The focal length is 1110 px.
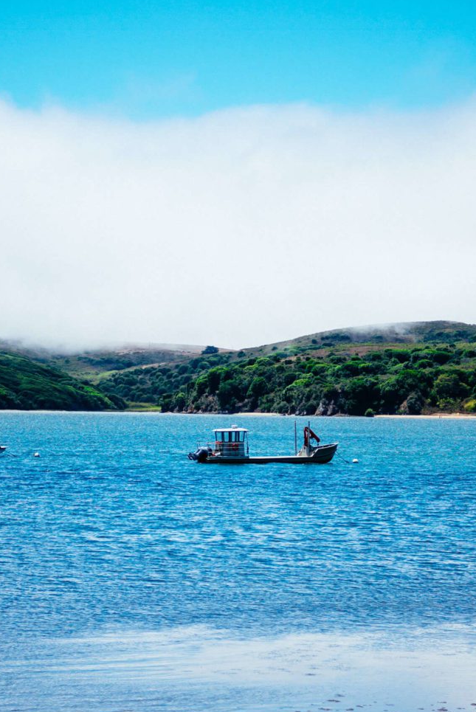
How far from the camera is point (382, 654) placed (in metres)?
21.5

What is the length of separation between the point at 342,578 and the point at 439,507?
27.2 m

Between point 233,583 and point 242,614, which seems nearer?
point 242,614

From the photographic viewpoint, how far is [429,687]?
18747mm

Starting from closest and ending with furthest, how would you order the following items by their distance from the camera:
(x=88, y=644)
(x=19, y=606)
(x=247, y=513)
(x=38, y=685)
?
(x=38, y=685), (x=88, y=644), (x=19, y=606), (x=247, y=513)

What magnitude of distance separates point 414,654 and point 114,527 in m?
27.3

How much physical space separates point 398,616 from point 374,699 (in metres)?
8.15

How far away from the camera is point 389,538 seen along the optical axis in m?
43.8

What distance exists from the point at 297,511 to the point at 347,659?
1457 inches

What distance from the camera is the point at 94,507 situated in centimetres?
5845

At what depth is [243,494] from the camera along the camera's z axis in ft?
235

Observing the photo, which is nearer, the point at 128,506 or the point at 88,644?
the point at 88,644

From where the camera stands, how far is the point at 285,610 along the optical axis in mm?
26661

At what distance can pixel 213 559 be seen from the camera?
121 ft

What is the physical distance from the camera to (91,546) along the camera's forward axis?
133 ft

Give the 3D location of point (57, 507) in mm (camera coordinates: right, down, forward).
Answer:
(-9582, 8173, 58614)

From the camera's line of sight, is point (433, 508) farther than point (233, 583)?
Yes

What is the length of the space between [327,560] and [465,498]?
29665 millimetres

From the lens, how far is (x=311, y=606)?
27.3m

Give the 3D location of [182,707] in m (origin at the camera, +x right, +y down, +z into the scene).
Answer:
(-0.88, 5.64, 17.34)

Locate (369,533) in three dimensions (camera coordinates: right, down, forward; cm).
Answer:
(553, 752, 4640)

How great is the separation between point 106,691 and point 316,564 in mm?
18108

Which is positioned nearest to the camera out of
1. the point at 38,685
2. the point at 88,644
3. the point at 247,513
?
the point at 38,685
